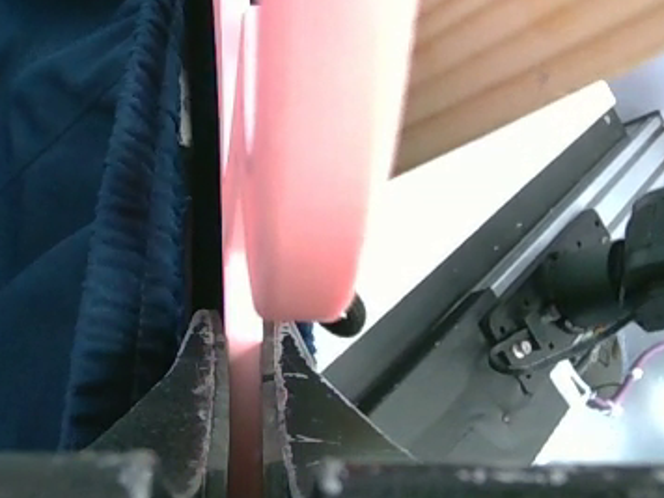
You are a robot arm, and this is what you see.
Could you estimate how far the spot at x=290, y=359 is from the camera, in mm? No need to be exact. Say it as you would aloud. one hundred sixteen millimetres
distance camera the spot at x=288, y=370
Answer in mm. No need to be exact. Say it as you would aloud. one hundred ten millimetres
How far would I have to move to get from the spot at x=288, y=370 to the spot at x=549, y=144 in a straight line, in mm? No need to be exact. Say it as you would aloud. six hundred thirty-seven millimetres
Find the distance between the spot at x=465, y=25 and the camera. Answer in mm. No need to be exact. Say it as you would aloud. one hundred ninety-four millimetres
